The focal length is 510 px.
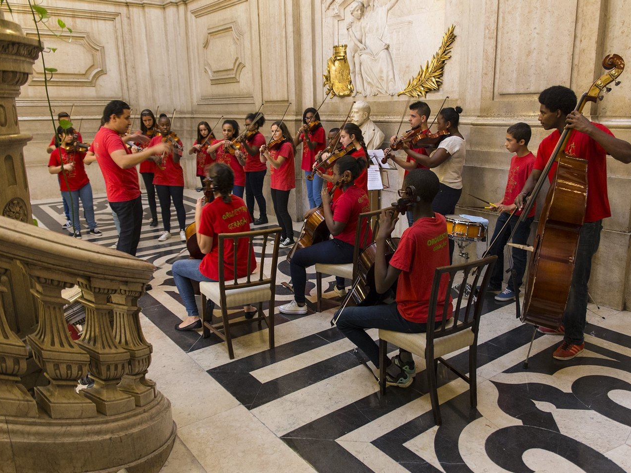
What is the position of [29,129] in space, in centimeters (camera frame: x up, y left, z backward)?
(217, 579, -1045)

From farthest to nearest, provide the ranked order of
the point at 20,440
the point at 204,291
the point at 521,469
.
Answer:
the point at 204,291, the point at 521,469, the point at 20,440

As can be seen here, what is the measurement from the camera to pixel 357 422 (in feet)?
9.09

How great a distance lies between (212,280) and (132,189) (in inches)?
66.6

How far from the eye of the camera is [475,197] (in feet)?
15.6

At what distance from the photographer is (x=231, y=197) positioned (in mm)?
3650

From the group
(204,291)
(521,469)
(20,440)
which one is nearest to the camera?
(20,440)

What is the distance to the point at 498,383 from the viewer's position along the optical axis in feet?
10.3

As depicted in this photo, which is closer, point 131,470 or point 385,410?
point 131,470

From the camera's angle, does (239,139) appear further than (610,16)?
Yes

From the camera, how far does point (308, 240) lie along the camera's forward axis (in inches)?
168

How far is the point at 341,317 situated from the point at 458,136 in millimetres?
2659

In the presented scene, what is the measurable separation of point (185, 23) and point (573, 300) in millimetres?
9800

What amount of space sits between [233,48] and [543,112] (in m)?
7.05

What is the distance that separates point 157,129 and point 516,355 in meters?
5.74

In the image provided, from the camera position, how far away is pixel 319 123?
6.66 metres

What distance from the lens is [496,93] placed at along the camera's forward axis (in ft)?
16.1

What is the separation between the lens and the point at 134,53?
11255mm

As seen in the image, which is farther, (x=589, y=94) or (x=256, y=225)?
(x=256, y=225)

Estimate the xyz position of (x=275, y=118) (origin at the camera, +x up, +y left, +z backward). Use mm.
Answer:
(1838, 624, -7966)

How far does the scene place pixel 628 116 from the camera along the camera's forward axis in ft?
13.0

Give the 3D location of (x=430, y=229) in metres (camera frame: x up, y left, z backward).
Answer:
(0.03, -0.60, -2.64)

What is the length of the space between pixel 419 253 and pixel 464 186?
3.00m
